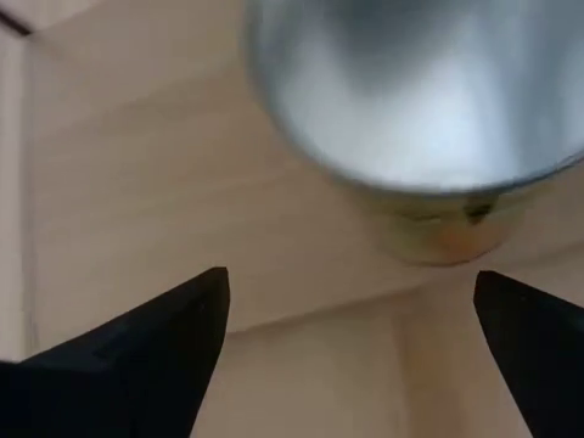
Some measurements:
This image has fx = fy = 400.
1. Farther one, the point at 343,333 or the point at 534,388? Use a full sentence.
Comparing how far the point at 343,333 and the point at 534,388 are from the camera, the farther is the point at 343,333.
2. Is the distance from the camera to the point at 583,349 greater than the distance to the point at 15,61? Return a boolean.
false
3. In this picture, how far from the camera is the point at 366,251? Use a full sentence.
In this image, the depth of the point at 366,251 is roughly 146 millimeters.
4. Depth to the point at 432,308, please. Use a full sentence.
Seen from the camera, the point at 432,308 lies at a depth of 172 millimeters.
